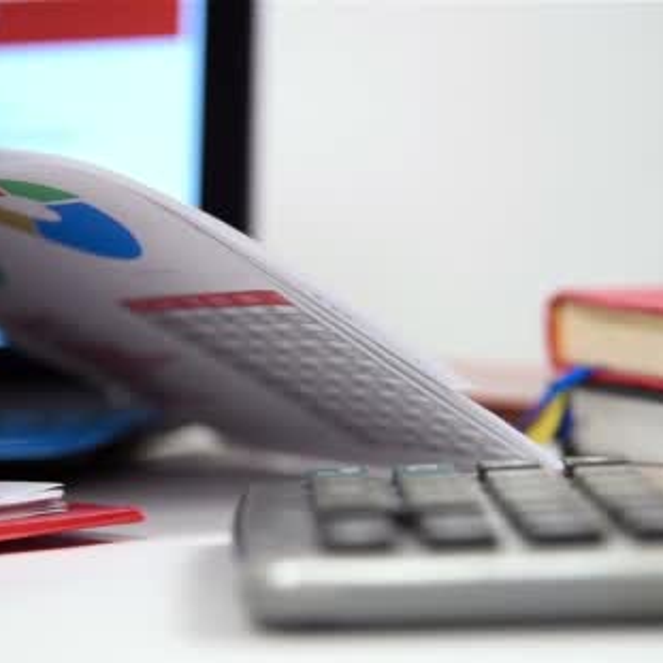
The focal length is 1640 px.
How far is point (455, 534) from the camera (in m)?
0.27
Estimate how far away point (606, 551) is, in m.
0.26
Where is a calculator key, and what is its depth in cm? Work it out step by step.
Location: (559, 529)
Edges: (516, 525), (602, 531)
Span in the image = √((602 - 516)² + (531 - 525)²) = 86 px
Actual span ≈ 1.4 cm
Distance = focal length × actual span / span in the image = 1640 × 1.4 / 86 = 26.7 cm
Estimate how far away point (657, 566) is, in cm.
26.0
